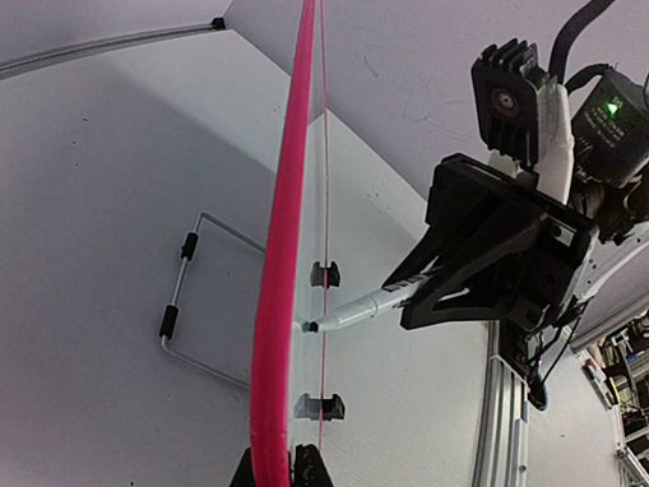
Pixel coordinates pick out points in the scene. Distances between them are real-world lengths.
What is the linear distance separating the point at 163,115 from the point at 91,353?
32.0cm

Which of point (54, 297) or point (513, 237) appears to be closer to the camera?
point (513, 237)

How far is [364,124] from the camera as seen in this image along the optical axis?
2.713 feet

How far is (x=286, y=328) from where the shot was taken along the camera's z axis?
0.230 ft

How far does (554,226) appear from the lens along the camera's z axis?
206mm

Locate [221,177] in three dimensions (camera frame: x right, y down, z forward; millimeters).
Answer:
(-118, -76, 486)

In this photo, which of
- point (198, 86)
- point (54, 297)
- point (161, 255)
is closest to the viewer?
point (54, 297)

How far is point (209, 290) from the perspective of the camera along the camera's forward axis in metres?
0.383

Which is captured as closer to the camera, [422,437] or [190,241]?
[190,241]

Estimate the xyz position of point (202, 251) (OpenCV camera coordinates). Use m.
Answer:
(-0.117, 0.008, 0.404)

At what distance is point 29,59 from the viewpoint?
1.332 ft

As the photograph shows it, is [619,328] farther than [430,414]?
Yes

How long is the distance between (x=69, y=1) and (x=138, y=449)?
0.501 meters

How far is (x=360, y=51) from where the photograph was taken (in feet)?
2.505

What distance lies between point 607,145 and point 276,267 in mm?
241

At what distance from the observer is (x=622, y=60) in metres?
0.599

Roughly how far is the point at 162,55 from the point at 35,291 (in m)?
0.437

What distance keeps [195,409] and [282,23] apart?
2.426ft

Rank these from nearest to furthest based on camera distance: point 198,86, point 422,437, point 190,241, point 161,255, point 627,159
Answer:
point 627,159
point 161,255
point 190,241
point 422,437
point 198,86

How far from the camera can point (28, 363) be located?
0.241 meters

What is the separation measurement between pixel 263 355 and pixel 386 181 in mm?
714

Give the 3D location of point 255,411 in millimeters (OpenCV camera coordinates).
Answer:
(-11, 27, 65)

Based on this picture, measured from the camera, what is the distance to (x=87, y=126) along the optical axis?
400 mm
